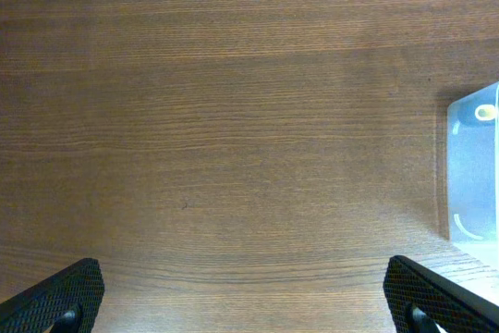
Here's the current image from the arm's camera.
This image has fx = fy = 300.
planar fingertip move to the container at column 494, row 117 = 209 mm right, 0 mm up
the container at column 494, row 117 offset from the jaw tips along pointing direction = 172 mm
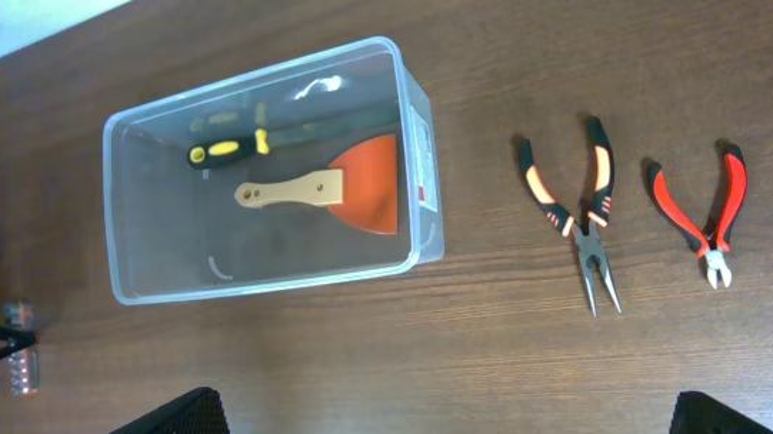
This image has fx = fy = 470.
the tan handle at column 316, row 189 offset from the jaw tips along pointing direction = 370 mm
